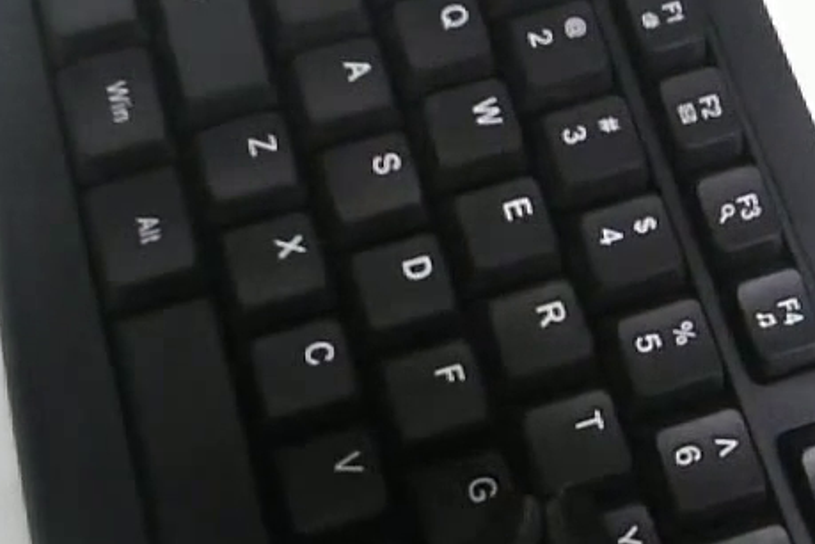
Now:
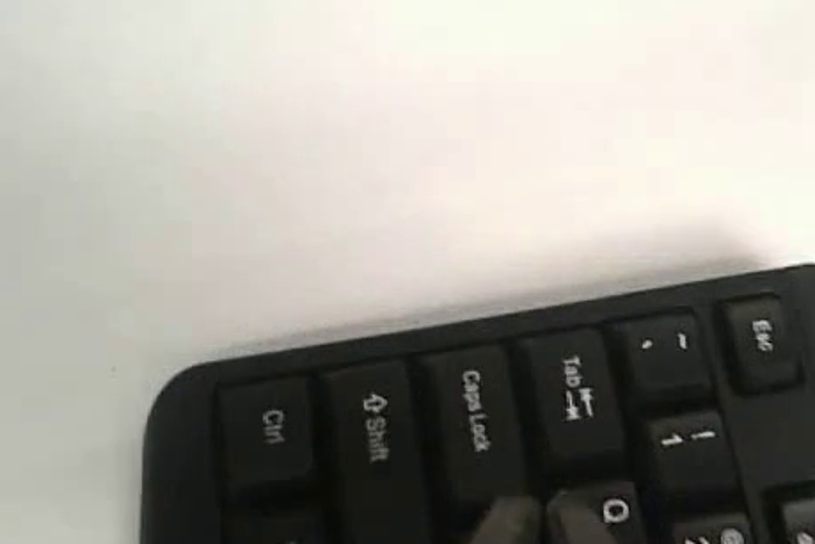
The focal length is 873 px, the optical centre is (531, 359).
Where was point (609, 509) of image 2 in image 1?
[450, 12]
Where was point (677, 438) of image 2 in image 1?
out of view
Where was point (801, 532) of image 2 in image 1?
[649, 10]
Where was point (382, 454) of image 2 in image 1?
out of view
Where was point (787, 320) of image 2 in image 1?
out of view
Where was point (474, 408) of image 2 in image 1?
out of view
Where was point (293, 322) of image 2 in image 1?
out of view
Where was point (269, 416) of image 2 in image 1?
out of view
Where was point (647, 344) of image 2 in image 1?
out of view
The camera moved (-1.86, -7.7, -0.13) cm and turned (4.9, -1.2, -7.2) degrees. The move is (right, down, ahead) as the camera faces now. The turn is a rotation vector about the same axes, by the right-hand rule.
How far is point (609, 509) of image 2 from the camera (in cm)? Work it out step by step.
Match in image 1: (450, 12)
Lens distortion: small
Without the rotation = (450, 12) rotated by (-4.9, 1.2, 7.2) degrees = (509, 90)
Disparity in y = 90 - 509 = -419 px
Pixels from centre = 90 - 359 = -269 px
Depth = (focal length · move down - pixels from centre · move ahead) / disparity = (873 · (-7.7) - (-269) · (-0.13)) / (-419) = (-6722.1 - 34.97) / (-419) = -6757.07 / (-419) = 16.1 cm
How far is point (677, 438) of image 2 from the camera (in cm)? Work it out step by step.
Match in image 1: out of view, so can't triangulate
Depth by eye ≈ 16.6 cm
